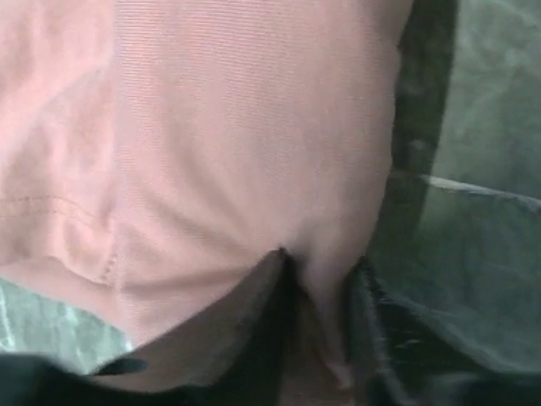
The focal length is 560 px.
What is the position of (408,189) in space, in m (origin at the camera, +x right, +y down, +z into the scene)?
(0.037, -0.004, 0.146)

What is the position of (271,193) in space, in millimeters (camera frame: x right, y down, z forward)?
(1, -2, 134)

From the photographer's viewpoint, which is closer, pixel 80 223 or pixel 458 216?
pixel 458 216

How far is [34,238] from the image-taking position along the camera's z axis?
0.686ft

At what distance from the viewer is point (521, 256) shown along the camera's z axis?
13.0cm

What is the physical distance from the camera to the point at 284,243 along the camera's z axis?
13.8 cm

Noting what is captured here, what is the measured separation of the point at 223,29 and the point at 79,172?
9.0 cm

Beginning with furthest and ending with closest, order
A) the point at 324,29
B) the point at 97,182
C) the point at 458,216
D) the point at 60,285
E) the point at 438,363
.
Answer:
the point at 60,285 → the point at 97,182 → the point at 458,216 → the point at 324,29 → the point at 438,363

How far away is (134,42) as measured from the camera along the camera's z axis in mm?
139

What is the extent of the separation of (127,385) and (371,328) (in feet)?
0.142

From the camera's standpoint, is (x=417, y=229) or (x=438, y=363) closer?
(x=438, y=363)

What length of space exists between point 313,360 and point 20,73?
0.150 meters

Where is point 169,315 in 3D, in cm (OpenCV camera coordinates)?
(-2.7, 3.1, 15.8)

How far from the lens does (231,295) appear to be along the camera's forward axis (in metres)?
0.113

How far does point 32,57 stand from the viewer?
0.208 metres

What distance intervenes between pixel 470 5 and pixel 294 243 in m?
0.073

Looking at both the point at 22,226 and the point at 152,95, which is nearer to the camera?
the point at 152,95

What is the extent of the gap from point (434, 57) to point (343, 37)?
0.034m

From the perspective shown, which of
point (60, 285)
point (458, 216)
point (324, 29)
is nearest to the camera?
point (324, 29)

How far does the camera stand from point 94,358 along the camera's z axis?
22.4cm

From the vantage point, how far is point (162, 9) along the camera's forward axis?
0.436 feet

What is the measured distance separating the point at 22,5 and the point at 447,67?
15.3 cm

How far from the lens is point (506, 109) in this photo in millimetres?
130
